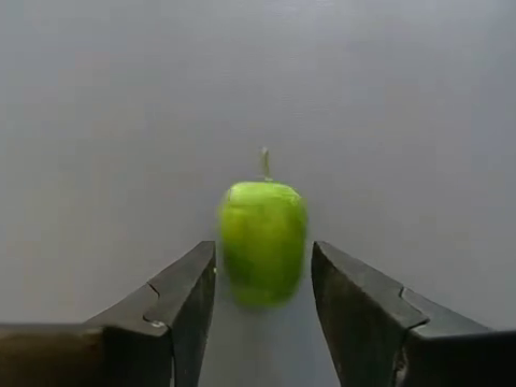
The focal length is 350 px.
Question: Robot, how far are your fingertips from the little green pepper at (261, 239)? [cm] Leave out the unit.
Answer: 0.6

